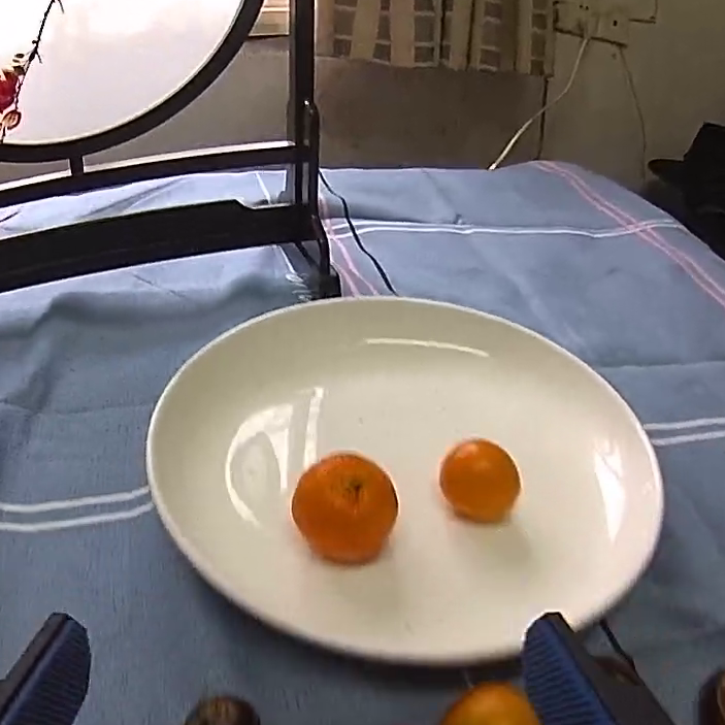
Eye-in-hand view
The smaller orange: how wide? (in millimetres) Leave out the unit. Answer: 39
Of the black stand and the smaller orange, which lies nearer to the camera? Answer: smaller orange
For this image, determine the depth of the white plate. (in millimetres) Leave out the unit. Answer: 370
